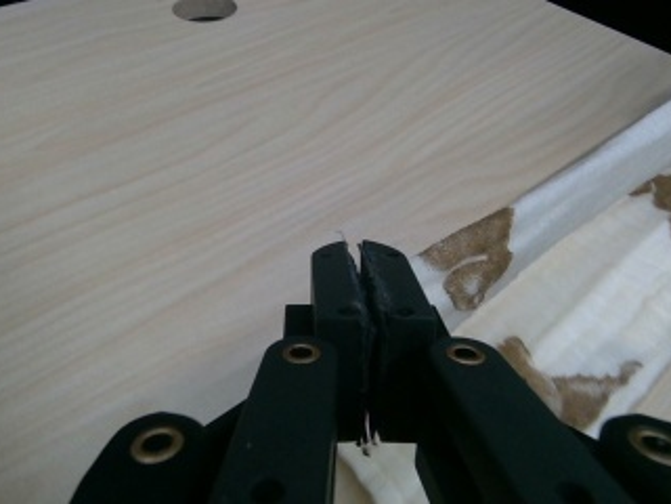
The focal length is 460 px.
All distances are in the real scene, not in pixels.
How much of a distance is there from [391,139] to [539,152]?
8.6 cm

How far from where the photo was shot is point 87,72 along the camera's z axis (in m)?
0.282

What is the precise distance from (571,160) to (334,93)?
5.72 inches

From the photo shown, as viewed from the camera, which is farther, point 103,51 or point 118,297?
point 103,51

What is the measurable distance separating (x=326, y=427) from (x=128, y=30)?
13.73 inches

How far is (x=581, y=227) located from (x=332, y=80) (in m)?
0.173

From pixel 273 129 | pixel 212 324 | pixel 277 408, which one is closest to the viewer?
pixel 277 408

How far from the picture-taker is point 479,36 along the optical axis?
1.147ft

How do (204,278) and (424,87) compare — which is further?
(424,87)

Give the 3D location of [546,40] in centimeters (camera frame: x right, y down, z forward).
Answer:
(16.1, -16.1, 35.3)

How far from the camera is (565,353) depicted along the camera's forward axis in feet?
0.612

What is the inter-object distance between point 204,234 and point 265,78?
13.4cm

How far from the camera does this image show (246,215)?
0.718ft

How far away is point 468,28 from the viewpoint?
358mm

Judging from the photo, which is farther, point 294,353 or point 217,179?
point 217,179

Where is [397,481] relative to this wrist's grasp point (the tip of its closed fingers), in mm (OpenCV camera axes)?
(16, 69, 38)

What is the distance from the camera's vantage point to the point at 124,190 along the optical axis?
8.74 inches

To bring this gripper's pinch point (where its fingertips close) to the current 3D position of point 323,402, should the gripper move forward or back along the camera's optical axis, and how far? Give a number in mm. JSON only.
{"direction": "back", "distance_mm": 51}

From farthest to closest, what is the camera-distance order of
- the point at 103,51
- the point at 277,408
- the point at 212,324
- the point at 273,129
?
the point at 103,51 > the point at 273,129 > the point at 212,324 > the point at 277,408

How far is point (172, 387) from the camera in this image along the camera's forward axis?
0.539ft

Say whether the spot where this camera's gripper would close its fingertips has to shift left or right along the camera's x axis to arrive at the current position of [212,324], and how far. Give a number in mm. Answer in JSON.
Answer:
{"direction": "left", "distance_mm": 54}

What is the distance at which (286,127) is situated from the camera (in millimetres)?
263

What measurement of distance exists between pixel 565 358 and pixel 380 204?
4.16 inches

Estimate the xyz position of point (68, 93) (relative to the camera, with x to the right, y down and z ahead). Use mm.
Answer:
(-162, -96, 267)

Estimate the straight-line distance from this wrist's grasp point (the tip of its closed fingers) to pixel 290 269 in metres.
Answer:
0.091

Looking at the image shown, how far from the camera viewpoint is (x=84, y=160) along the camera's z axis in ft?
0.762

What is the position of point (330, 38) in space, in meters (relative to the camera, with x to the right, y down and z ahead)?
(-0.004, -0.156, 0.333)
